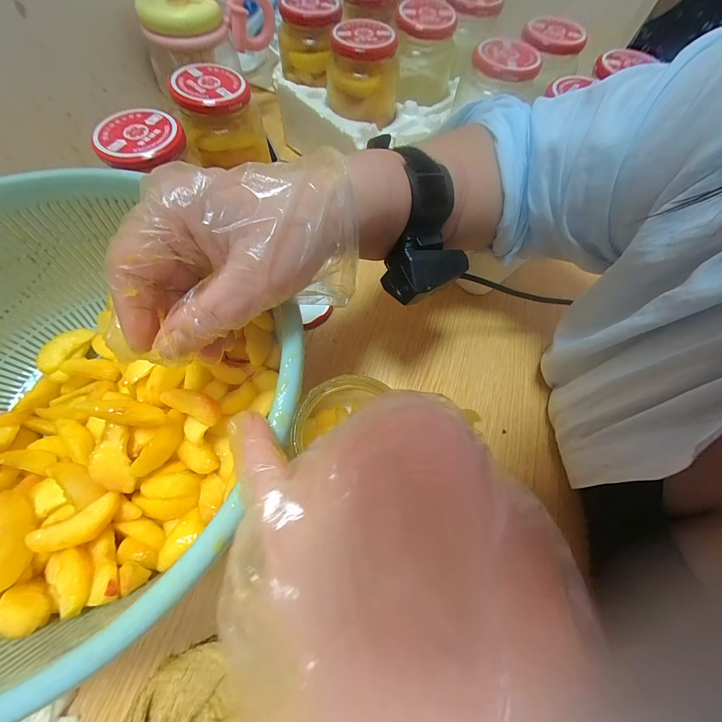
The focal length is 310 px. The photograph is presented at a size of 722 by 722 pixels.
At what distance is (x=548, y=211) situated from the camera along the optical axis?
22.4 centimetres

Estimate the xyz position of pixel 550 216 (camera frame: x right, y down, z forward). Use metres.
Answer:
(0.140, -0.107, 0.226)

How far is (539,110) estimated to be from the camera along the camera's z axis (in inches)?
8.96

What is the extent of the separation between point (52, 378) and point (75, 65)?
0.360 meters

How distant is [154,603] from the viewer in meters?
0.126

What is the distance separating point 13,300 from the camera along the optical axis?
0.875 feet

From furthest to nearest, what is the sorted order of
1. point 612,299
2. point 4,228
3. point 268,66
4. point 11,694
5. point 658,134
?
1. point 268,66
2. point 4,228
3. point 612,299
4. point 658,134
5. point 11,694

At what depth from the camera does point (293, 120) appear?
0.405 metres

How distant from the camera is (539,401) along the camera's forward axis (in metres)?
0.307

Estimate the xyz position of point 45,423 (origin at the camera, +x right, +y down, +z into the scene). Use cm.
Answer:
(-26.5, 5.3, 25.6)

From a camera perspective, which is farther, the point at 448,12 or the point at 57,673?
the point at 448,12

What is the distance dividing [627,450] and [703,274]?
0.353 feet

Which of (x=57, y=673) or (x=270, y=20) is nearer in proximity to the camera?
(x=57, y=673)

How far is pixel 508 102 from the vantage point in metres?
0.238

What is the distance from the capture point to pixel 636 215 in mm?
189

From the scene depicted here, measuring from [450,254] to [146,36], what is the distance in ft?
1.567

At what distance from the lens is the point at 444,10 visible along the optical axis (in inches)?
13.40

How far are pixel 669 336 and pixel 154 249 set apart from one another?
0.273 metres

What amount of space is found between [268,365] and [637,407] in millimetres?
244

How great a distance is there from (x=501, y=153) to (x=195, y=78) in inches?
11.53

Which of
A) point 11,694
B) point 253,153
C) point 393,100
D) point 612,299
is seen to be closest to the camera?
point 11,694

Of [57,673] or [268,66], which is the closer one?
[57,673]

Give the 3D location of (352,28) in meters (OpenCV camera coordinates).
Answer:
(-0.009, -0.349, 0.320)
